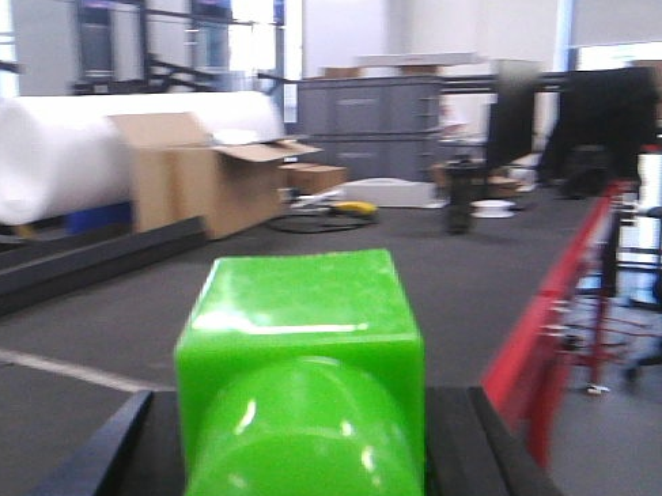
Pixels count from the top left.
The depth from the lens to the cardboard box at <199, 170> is 1.708 m.
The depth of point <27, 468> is 0.705 m.
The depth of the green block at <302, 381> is 0.092 m.
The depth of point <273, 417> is 0.085 m.
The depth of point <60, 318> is 1.155 m.
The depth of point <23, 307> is 1.192 m.
